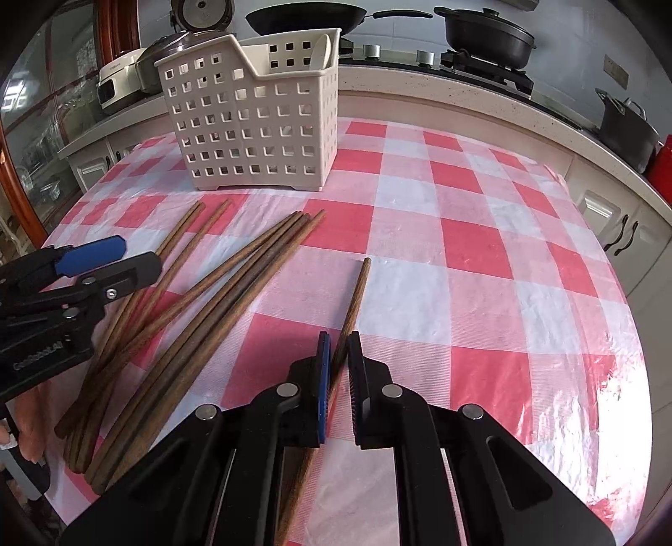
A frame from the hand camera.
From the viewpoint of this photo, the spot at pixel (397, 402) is 7.2 cm away.
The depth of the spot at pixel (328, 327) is 14.1 cm.
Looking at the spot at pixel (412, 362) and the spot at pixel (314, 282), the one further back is the spot at pixel (314, 282).
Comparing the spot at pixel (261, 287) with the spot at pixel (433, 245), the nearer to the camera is the spot at pixel (261, 287).
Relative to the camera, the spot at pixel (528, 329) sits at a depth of 13.5 cm.
